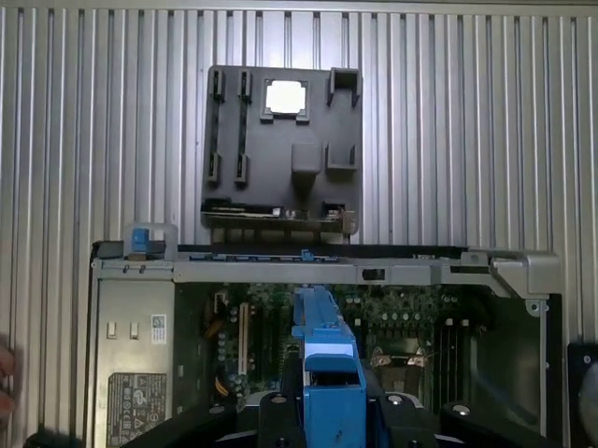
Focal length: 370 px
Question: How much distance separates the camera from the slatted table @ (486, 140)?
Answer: about 0.493 m

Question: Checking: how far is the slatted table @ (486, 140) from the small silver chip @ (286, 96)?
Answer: about 0.275 m

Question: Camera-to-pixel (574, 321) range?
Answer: about 0.489 m

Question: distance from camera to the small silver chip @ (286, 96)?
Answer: about 0.471 m

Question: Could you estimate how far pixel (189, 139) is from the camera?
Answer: about 0.488 m

